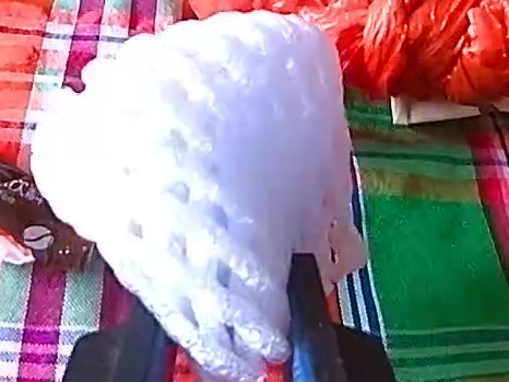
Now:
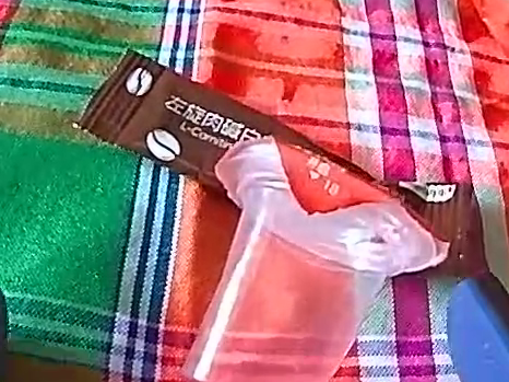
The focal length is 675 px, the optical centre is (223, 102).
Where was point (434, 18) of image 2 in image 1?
[149, 15]
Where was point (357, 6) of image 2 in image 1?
[70, 9]
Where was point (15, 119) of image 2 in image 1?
out of view
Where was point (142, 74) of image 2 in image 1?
out of view
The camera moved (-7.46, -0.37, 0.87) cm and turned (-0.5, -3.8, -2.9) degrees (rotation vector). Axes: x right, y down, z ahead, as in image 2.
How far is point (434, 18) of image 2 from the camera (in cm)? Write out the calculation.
Match in image 1: (149, 15)
Lens distortion: too large to triangulate
Depth ≈ 20.6 cm
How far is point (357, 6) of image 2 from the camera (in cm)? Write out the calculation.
Match in image 1: (70, 9)
Lens distortion: small
Corrected for the turn = (70, 9) rotated by (0.5, 3.8, 2.9) degrees = (121, -2)
Disparity in x = 121 − 357 = -236 px
Pixels from centre = 121 − 223 = -102 px
Depth = (focal length × move right − pixels from centre × move ahead) / disparity = (675 × (-7.46) − (-102) × 0.87) / (-236) = (-5035.5 − (-88.74)) / (-236) = -4946.76 / (-236) = 21.0 cm
